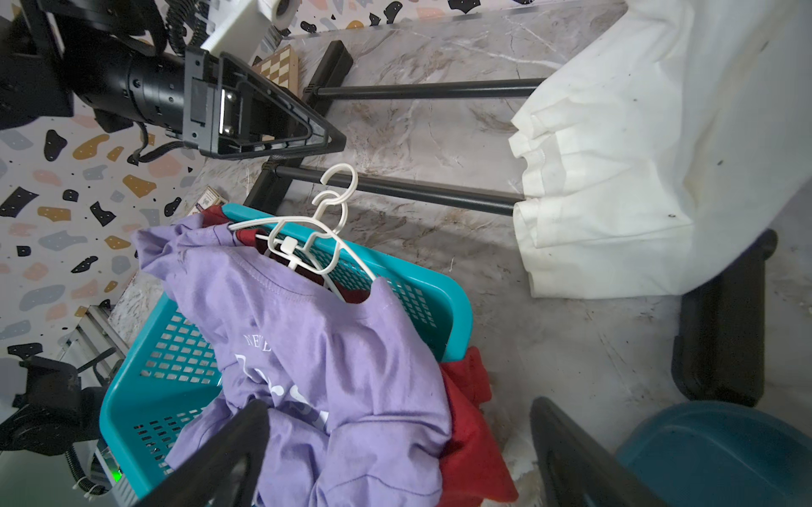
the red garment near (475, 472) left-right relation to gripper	Right
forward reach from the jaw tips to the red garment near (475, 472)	0.027 m
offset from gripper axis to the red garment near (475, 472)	Right 0.041 m / down 0.084 m
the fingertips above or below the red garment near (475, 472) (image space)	Above
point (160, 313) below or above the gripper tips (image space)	Above
